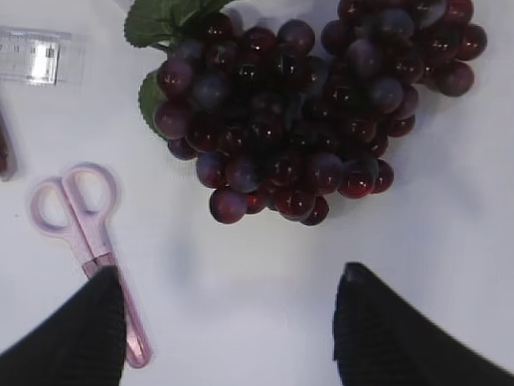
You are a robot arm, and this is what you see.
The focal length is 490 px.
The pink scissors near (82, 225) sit 186 mm from the gripper's fingertips.
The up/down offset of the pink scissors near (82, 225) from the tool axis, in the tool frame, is 71 mm down.
